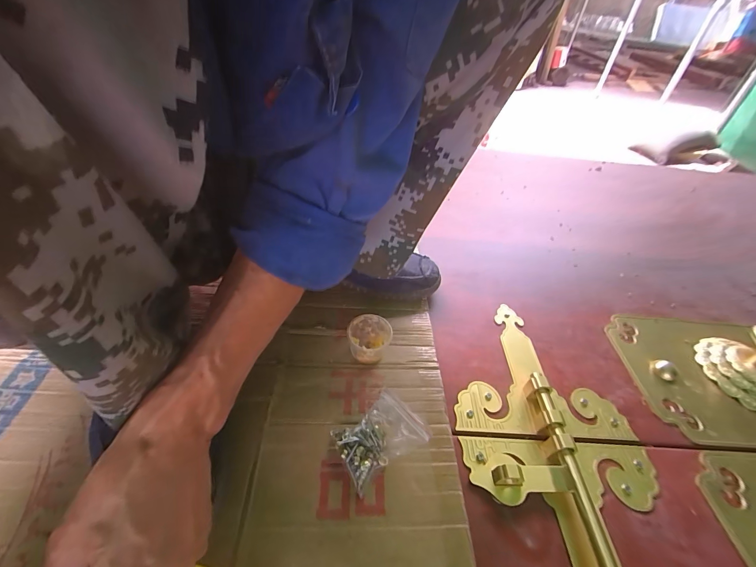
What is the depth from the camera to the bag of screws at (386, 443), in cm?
32.8
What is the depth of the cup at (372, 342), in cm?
41.1
